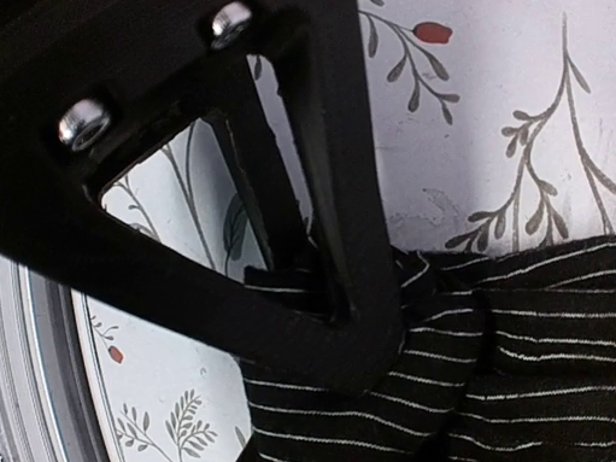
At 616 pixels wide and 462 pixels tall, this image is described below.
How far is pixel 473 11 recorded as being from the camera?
10.1 centimetres

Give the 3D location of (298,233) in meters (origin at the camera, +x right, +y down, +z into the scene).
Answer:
(-0.002, 0.001, 0.101)

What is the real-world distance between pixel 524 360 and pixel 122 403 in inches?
5.52

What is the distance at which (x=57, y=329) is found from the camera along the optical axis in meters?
0.178

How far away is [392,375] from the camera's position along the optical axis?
7.6 centimetres

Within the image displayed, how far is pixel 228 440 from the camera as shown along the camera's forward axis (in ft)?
0.394

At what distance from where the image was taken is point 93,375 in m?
0.173

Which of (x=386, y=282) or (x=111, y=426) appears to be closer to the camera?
(x=386, y=282)

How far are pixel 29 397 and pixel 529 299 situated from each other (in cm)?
22.4

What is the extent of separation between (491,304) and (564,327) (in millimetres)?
18

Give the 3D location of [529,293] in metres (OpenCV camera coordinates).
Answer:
(0.048, 0.014, 0.080)

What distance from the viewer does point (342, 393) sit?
72mm

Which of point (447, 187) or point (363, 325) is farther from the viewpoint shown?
point (447, 187)

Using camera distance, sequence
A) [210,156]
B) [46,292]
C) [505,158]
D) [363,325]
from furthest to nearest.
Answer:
[46,292], [210,156], [505,158], [363,325]

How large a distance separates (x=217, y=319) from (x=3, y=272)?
202 millimetres

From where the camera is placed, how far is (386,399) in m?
0.074

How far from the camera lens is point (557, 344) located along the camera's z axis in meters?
0.074

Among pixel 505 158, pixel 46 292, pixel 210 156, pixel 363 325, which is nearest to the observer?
pixel 363 325

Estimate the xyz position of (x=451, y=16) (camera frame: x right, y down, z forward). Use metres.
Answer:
(0.041, -0.062, 0.103)

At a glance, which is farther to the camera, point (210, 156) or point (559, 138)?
point (210, 156)

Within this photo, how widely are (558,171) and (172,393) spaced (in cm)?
13.7

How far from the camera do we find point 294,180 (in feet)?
0.386

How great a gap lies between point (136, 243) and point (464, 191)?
3.20 inches
